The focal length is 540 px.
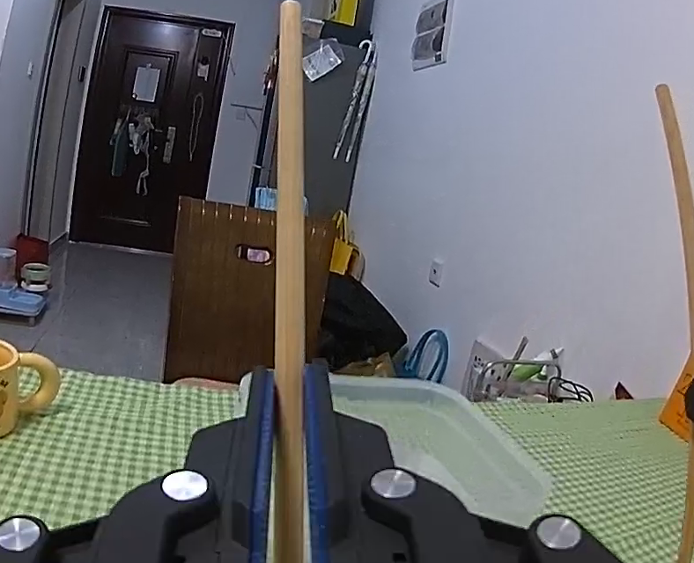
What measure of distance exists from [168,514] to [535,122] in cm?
168.5

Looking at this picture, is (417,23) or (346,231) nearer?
(417,23)

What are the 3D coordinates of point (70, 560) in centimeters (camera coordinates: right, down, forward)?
(-4.1, 4.4, 6.8)

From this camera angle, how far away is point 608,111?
124.7 centimetres

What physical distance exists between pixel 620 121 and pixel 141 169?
4096 millimetres

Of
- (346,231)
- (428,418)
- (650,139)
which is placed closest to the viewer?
(428,418)

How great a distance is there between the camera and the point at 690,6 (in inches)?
37.23

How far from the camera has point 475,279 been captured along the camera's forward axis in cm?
183.3

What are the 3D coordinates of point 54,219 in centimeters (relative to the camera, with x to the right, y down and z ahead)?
(-232.5, -47.6, 385.7)

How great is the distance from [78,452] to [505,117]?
164.5cm

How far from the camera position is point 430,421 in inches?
14.31

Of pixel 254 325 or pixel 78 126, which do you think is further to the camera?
pixel 78 126

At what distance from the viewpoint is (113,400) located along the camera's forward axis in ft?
1.926

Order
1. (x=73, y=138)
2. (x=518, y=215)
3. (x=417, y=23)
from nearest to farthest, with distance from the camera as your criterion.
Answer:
1. (x=518, y=215)
2. (x=417, y=23)
3. (x=73, y=138)

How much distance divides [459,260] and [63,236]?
12.212 ft

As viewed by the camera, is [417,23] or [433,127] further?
[417,23]

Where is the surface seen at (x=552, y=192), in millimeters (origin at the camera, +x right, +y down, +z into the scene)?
(597, -247, 1471)

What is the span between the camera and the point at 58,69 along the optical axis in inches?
129.29

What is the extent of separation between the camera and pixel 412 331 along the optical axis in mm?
2234

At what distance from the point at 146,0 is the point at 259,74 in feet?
4.043

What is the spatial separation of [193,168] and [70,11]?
1769 mm

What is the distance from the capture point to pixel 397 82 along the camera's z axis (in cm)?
267.9

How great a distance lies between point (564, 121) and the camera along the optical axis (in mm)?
1428
